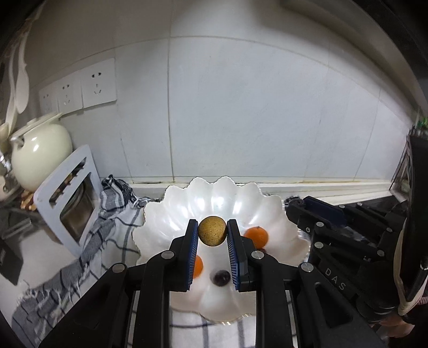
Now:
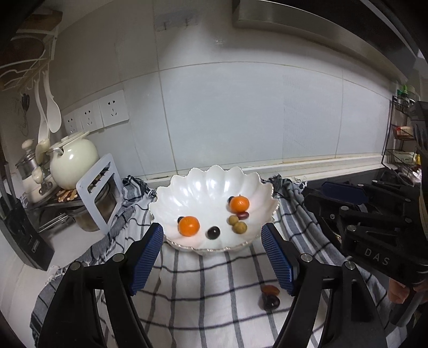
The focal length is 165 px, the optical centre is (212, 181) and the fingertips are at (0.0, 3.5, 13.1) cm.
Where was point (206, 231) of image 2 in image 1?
[211, 274]
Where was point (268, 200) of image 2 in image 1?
[293, 238]
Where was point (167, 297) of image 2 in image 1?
out of view
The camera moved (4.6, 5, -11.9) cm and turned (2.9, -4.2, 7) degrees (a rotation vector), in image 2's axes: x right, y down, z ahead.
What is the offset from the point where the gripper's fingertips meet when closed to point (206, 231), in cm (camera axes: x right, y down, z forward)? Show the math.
Match in image 1: (211, 274)
Lens distortion: too large to triangulate
Estimated depth ≈ 35.4 cm
Right of the camera ≈ -1.3 cm
Down from the camera ≈ 11.1 cm
From the fingertips = (right, down, depth) - fingertips = (-1.3, 11.1, 35.4) - (0.0, 3.5, 13.1) = (-1.3, 7.6, 22.3) cm
Between the fingers? no
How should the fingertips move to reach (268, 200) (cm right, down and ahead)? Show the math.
Match in image 1: (293, 238)
Lens distortion: too large to triangulate
Estimated depth ≈ 36.2 cm
Right of the camera ≈ 13.1 cm
Down from the camera ≈ 4.4 cm
From the fingertips = (right, down, depth) - fingertips = (13.1, 4.4, 36.2) - (0.0, 3.5, 13.1) = (13.1, 0.9, 23.1) cm
Between the fingers? no
